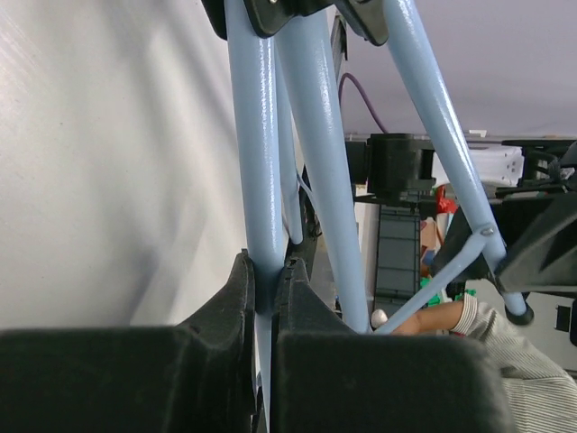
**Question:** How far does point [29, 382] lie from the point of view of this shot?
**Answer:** approximately 3.1 centimetres

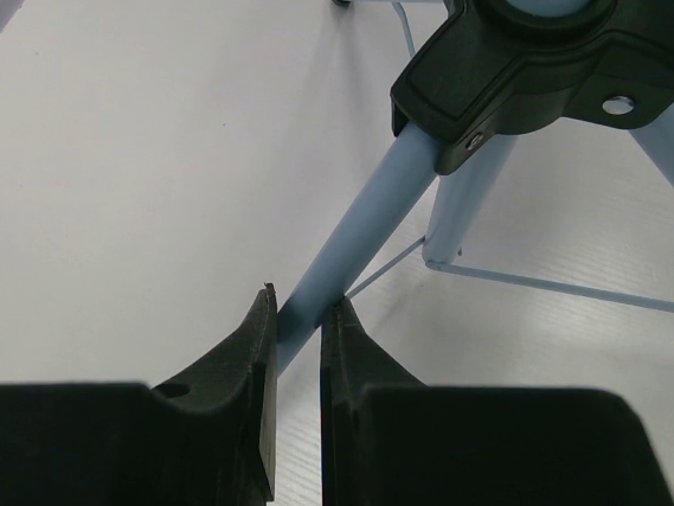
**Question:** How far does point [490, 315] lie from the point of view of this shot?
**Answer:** approximately 30.2 centimetres

